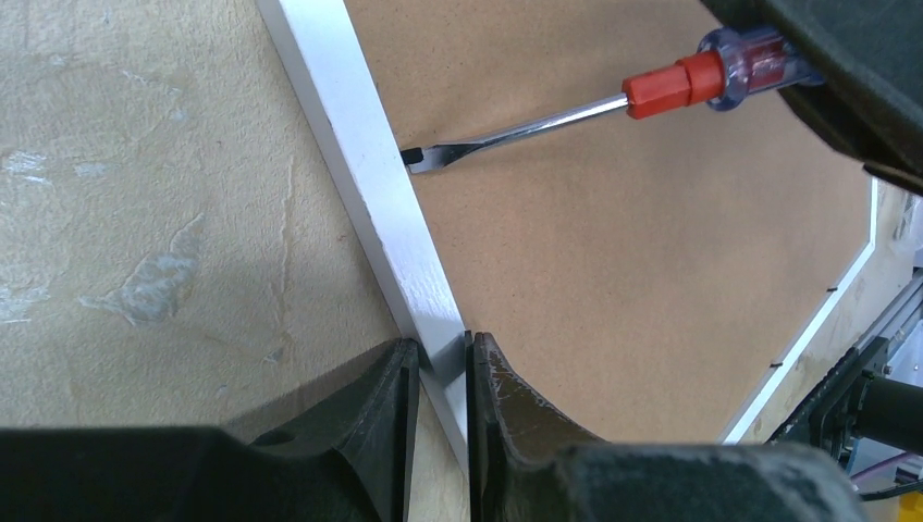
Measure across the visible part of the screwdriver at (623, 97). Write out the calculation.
Physical size ≈ 10.2 cm
Opposite edges: (403, 160), (795, 49)
Apparent size = √((795 − 403)² + (160 − 49)²) = 407 px
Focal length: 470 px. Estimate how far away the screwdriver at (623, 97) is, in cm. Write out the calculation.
Depth = focal length × physical size ÷ apparent size = 470 × 10.2 ÷ 407 = 11.8 cm
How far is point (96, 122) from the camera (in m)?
0.098
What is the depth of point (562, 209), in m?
0.180
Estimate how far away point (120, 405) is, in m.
0.108
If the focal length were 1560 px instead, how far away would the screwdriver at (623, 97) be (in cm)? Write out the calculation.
Depth = focal length × physical size ÷ apparent size = 1560 × 10.2 ÷ 407 = 39.1 cm
